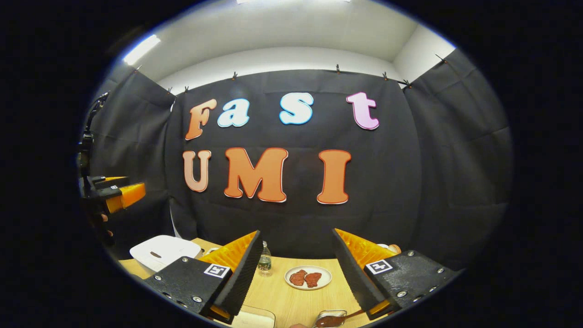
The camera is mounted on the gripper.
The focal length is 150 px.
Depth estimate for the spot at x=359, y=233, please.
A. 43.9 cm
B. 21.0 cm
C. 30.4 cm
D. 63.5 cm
D. 63.5 cm
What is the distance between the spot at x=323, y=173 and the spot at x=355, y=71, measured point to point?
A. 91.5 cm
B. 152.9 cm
A. 91.5 cm
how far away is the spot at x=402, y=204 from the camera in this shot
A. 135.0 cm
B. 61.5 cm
B. 61.5 cm
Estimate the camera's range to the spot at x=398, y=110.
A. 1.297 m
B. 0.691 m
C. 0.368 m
B. 0.691 m
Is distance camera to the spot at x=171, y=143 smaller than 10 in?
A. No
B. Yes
A. No
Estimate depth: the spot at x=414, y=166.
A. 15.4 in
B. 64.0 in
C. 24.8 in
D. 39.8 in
C. 24.8 in
